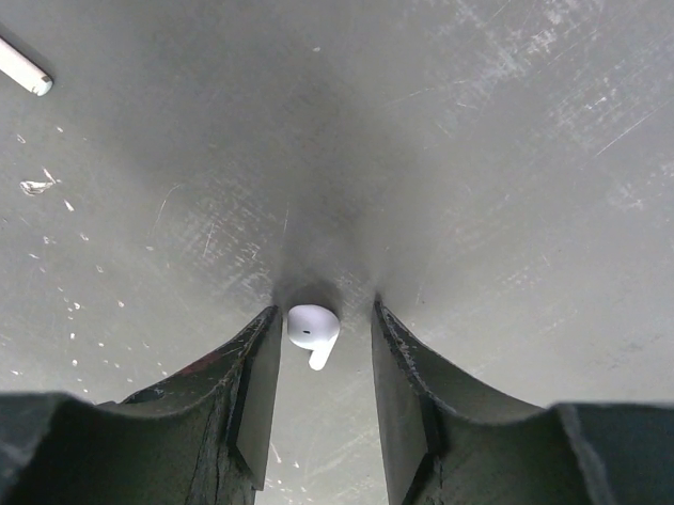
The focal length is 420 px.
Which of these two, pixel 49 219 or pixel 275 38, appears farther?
pixel 49 219

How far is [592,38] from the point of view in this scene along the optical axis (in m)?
0.101

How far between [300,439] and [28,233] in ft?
0.452

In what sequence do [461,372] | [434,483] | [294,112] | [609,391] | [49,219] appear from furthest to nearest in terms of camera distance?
[609,391], [49,219], [294,112], [461,372], [434,483]

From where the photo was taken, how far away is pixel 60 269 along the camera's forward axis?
0.481 feet

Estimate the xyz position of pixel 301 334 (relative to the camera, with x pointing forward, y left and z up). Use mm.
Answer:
(148, 13, -29)

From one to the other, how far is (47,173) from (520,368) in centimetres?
17.7

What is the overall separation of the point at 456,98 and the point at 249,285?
8.8cm

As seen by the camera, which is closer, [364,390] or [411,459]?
[411,459]

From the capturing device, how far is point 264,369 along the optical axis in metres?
0.109

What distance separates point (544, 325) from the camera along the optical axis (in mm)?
148

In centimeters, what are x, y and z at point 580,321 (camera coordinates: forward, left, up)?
(14.7, -8.6, -2.5)

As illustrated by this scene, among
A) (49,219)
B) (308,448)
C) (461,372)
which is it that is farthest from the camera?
(308,448)

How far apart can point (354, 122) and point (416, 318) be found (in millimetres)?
73

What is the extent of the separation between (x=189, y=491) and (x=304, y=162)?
8.7cm

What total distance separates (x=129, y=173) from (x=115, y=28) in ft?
0.129

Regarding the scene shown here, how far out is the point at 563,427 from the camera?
0.033 metres

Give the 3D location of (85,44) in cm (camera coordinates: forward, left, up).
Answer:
(10.8, 6.5, 5.4)

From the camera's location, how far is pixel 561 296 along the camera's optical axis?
14.1 centimetres

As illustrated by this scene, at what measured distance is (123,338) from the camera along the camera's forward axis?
0.163 metres

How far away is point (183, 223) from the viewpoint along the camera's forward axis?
5.28 inches

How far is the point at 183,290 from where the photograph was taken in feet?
0.488

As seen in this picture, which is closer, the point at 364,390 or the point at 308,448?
the point at 364,390
